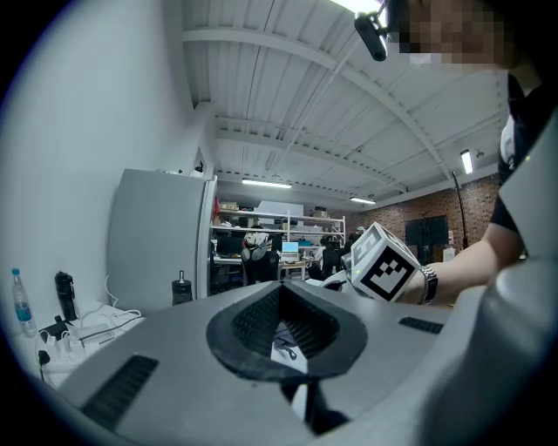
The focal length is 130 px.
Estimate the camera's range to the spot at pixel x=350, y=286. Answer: about 0.17 metres
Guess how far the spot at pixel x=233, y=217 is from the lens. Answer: about 3.81 metres
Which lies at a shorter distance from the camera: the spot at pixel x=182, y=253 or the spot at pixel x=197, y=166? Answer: the spot at pixel x=182, y=253
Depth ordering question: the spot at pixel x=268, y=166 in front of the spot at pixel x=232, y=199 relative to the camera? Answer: yes
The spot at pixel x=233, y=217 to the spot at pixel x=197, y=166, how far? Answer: about 3.13 metres
